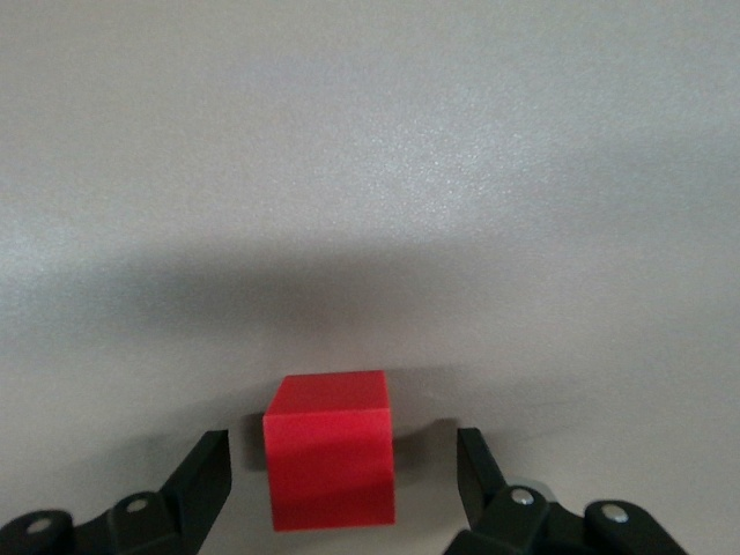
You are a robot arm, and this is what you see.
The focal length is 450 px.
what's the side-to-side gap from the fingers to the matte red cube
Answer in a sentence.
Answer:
With respect to the gripper tips, the lateral displacement of the matte red cube is 0.1 cm left.
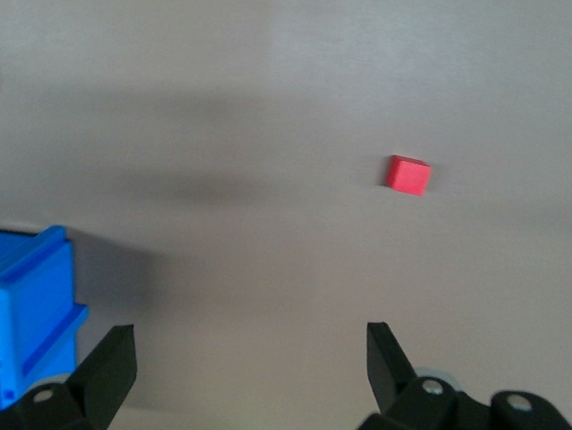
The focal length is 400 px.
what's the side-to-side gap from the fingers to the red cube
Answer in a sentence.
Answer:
With respect to the gripper tips, the lateral displacement of the red cube is 16.1 cm right.
